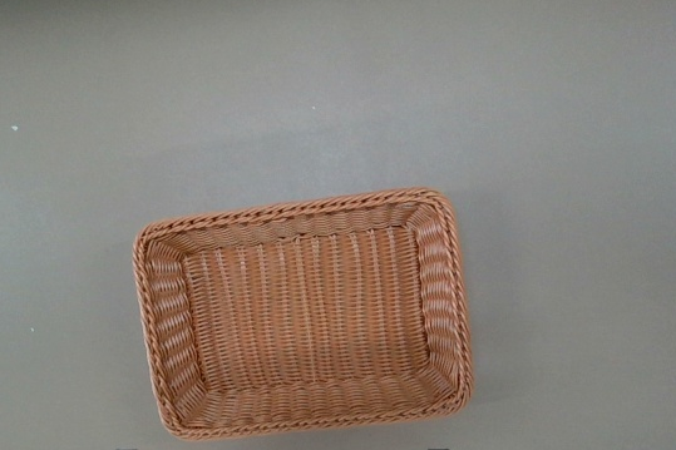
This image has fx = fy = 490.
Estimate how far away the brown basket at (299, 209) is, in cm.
52.2
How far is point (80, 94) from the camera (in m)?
0.571
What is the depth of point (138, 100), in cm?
56.8
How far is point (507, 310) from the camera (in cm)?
56.6
